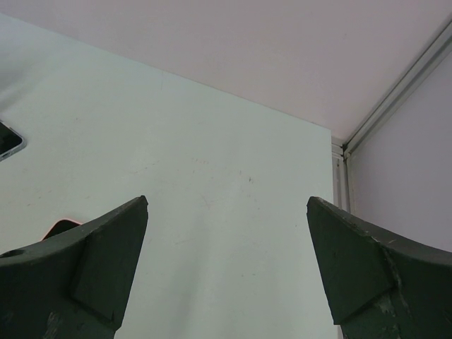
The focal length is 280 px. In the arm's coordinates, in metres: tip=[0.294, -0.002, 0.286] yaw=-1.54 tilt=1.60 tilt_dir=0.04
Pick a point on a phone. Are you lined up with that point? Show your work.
Phone: at (13, 143)
Going straight down, the gripper lands at: (174, 320)
Gap right in the picture: about -0.287 m
Gap up in the picture: about 0.234 m
Picture right, in the arm's axes = (cos(yaw), sin(yaw)) = (cos(-1.54), sin(-1.54)) = (0.031, -1.000)
Picture up, in the arm's axes = (-sin(yaw), cos(yaw)) = (1.000, 0.031)
Move = gap right * picture right + gap up * picture up = -0.287 * (0.031, -1.000) + 0.234 * (1.000, 0.031) = (0.225, 0.294) m
Target = tip + move = (0.294, -0.002) + (0.225, 0.294) = (0.519, 0.292) m
Length of the move = sqrt(0.225^2 + 0.294^2) = 0.370 m
Lined up (within 0.02 m)? 0.370 >= 0.02, so no
